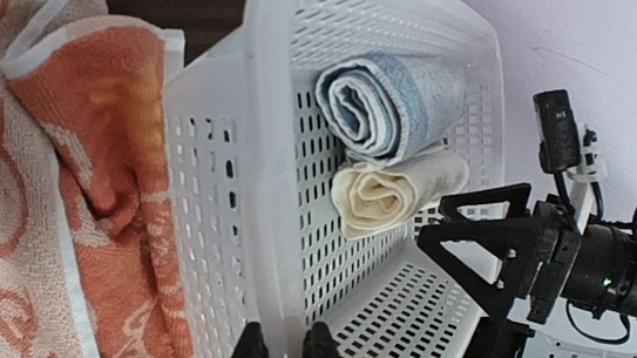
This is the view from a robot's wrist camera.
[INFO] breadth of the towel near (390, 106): 72 mm.
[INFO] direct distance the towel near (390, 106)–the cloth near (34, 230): 209 mm.
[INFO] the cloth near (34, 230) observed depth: 115 mm.
